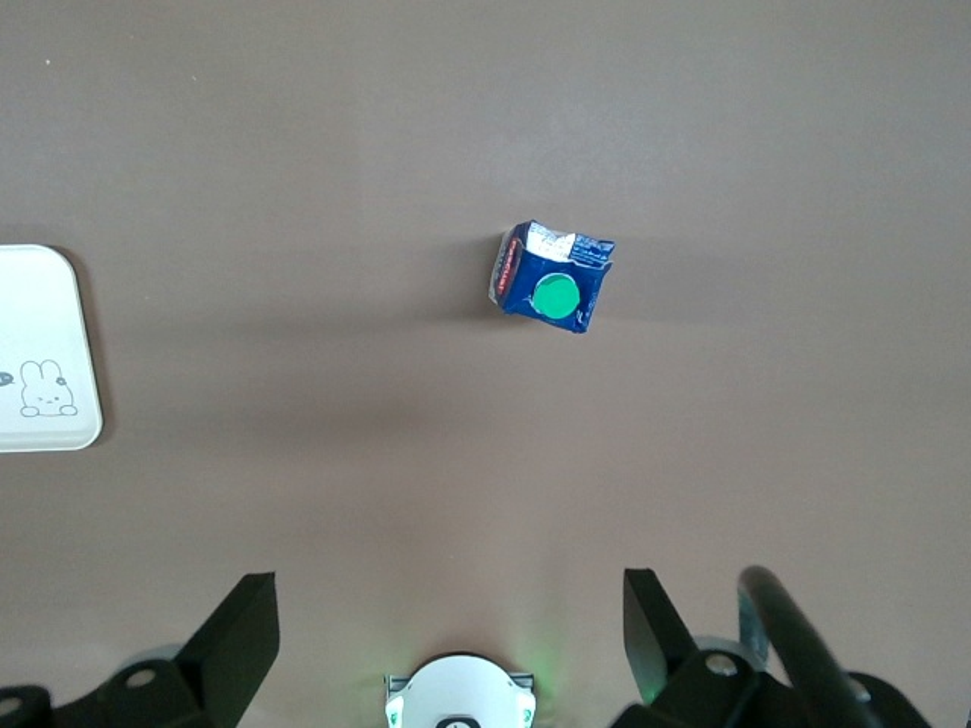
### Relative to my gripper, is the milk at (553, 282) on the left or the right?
Right, I think.

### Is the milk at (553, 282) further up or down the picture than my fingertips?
In the picture, the milk at (553, 282) appears further up.

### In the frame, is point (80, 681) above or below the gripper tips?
Point (80, 681) appears below the gripper tips in the frame.

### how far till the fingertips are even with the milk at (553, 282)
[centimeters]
Approx. 26.8 cm.

